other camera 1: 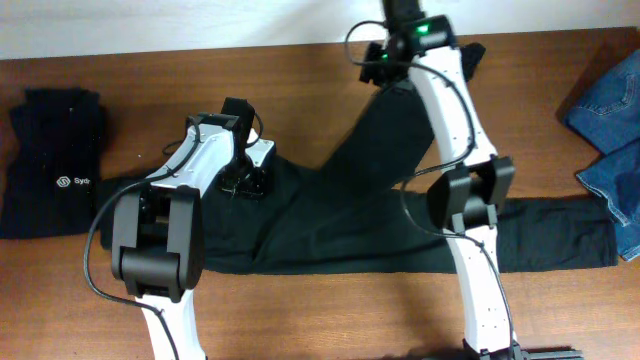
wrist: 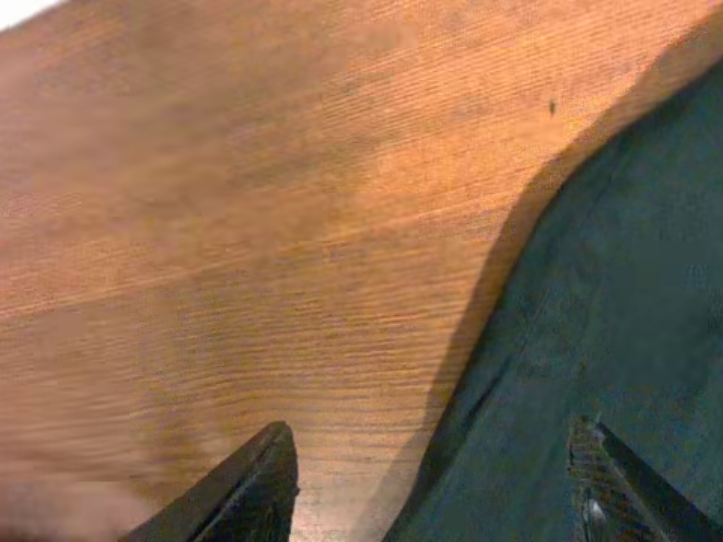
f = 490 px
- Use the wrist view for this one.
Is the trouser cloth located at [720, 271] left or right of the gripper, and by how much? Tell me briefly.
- Around 112mm right.
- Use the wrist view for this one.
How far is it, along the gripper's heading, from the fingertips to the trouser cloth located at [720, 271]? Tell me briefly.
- About 92mm.
